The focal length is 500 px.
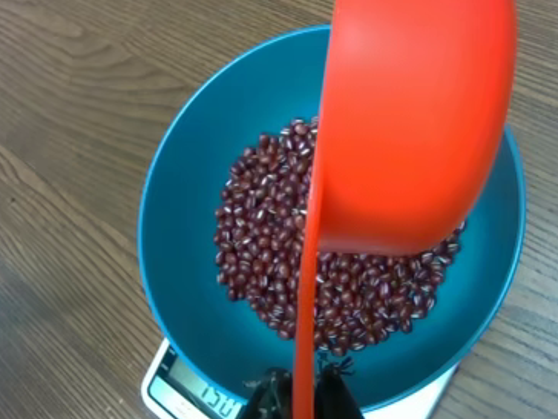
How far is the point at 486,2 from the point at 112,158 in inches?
13.41

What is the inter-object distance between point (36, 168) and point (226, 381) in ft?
0.972

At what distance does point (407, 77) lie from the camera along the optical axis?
9.1cm

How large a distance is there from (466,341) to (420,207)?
9.2cm

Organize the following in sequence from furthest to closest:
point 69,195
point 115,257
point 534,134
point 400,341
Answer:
1. point 69,195
2. point 115,257
3. point 534,134
4. point 400,341

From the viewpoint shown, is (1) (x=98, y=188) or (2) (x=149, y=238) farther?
(1) (x=98, y=188)

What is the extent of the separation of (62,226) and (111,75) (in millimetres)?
128

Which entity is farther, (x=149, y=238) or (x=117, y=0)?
(x=117, y=0)

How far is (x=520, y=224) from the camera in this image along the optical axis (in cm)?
16.9

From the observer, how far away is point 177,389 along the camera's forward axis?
29.9 centimetres

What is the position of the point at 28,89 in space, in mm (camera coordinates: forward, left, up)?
(448, 218, 104)

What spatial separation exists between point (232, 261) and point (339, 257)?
0.187ft

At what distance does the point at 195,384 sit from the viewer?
0.967 feet

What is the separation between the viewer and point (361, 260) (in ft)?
0.793

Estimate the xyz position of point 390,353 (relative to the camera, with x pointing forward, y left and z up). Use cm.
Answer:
(22.8, -5.2, -6.7)

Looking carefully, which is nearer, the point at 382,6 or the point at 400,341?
the point at 382,6

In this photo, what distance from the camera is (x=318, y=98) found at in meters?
0.264

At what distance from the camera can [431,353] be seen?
0.200 m

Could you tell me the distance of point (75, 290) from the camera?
368 mm

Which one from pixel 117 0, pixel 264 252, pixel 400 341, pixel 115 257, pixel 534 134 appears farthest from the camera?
pixel 117 0

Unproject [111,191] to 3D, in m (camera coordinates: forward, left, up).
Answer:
(0.382, 0.125, 0.014)

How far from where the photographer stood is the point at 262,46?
23.3cm

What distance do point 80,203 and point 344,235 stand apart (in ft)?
1.079
